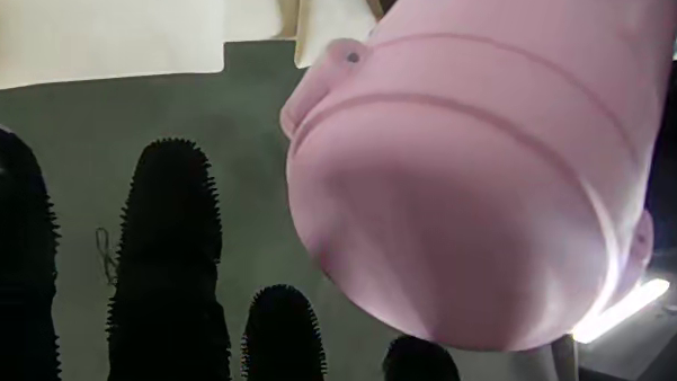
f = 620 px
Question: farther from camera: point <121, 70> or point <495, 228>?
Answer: point <121, 70>

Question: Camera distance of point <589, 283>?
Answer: 10.6 cm

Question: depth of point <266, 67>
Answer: 83.6 cm

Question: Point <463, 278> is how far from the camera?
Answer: 10.9 cm

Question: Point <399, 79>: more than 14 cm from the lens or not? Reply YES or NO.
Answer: NO

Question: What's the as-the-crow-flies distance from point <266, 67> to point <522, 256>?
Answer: 76.4 cm

